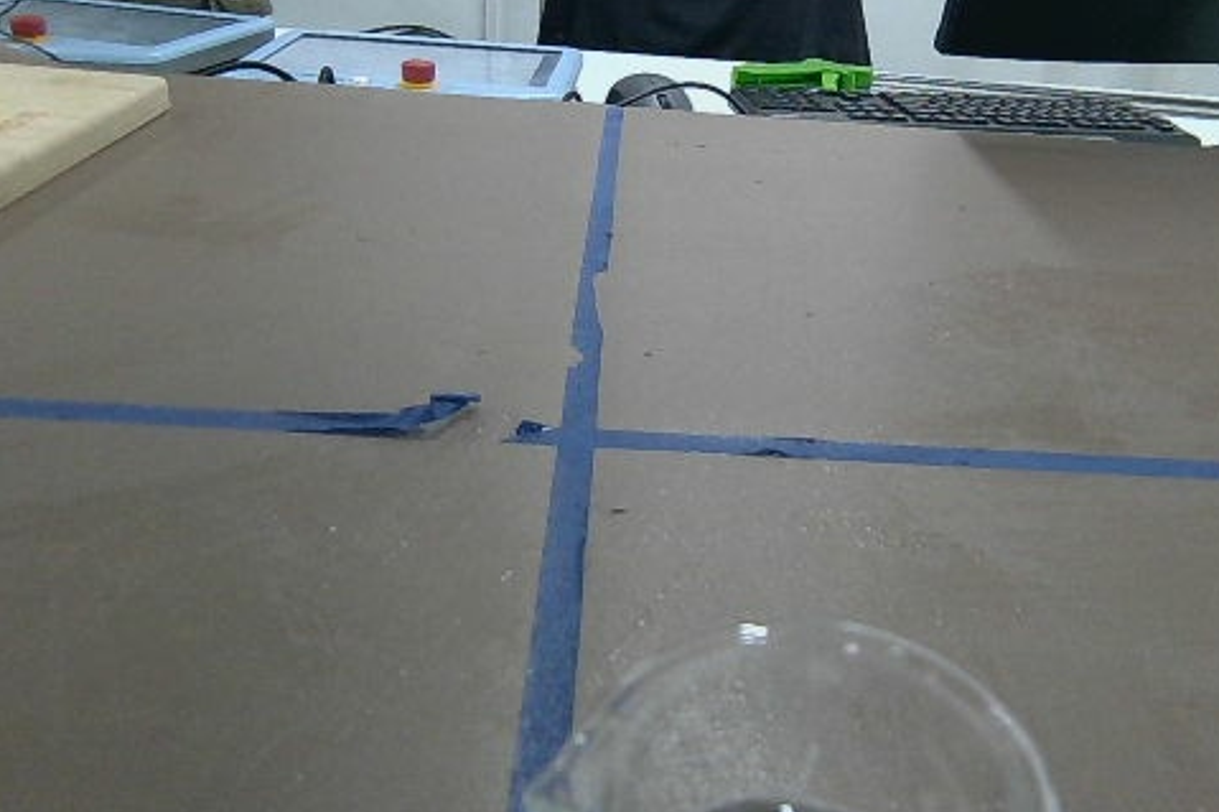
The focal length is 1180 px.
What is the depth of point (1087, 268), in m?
0.511
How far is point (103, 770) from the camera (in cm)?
21.5
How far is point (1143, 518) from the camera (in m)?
0.325
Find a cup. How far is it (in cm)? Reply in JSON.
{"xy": [813, 762], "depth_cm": 22.4}
